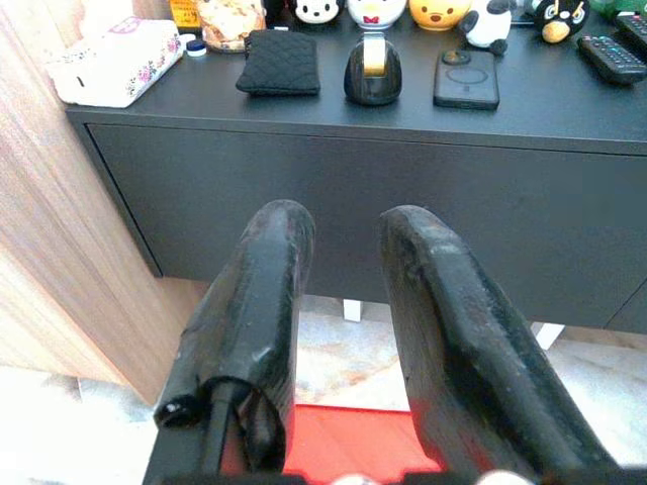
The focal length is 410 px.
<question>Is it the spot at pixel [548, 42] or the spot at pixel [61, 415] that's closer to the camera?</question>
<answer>Pretty sure it's the spot at pixel [548, 42].</answer>
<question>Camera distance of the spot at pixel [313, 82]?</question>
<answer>I'd estimate 0.520m.</answer>
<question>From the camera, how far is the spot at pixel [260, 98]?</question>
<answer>Its depth is about 0.517m.</answer>
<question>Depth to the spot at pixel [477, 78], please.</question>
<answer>I'd estimate 0.499m.</answer>
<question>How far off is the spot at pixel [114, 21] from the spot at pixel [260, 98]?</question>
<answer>Approximately 0.206m.</answer>
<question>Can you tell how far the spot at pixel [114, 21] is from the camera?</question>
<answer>I'd estimate 0.514m.</answer>
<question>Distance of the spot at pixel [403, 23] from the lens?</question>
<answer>About 0.686m from the camera.</answer>
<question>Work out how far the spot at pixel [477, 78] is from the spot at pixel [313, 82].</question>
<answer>They're about 0.201m apart.</answer>
